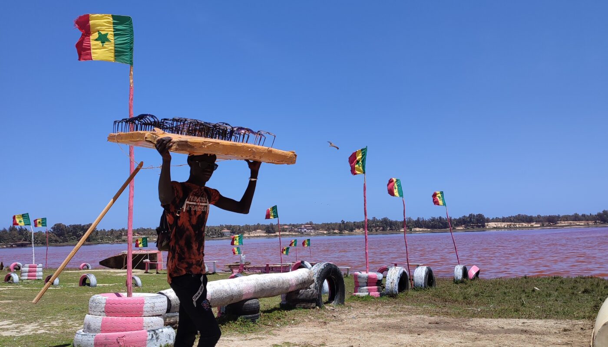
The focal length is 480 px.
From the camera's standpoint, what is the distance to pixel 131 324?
6.22 meters

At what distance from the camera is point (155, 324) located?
21.0ft

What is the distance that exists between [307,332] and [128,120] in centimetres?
448

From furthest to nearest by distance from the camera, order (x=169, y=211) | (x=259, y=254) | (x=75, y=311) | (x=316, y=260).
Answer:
(x=259, y=254), (x=316, y=260), (x=75, y=311), (x=169, y=211)

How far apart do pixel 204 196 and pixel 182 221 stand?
315 millimetres

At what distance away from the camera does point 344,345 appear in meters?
6.59

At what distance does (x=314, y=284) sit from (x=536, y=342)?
475 centimetres

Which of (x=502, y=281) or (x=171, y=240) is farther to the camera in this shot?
(x=502, y=281)

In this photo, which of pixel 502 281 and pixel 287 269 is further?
pixel 287 269

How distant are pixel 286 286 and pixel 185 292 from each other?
19.7 ft

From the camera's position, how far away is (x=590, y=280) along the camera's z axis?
54.4 ft

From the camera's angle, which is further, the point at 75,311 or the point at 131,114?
the point at 75,311

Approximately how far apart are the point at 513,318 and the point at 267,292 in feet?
15.4

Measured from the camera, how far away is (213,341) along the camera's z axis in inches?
143

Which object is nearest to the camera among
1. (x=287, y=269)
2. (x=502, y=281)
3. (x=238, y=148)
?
(x=238, y=148)

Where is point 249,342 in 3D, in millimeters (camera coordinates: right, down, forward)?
(-775, 2430, 6848)

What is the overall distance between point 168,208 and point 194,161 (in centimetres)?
55

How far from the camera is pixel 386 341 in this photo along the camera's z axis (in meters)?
6.92

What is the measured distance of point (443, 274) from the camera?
2602cm

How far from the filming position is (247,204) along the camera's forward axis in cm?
443

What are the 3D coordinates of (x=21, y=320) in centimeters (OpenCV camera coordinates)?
(-535, 279, 906)

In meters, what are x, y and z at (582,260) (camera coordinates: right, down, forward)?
(19.76, 6.21, 33.91)

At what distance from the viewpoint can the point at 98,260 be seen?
5488cm
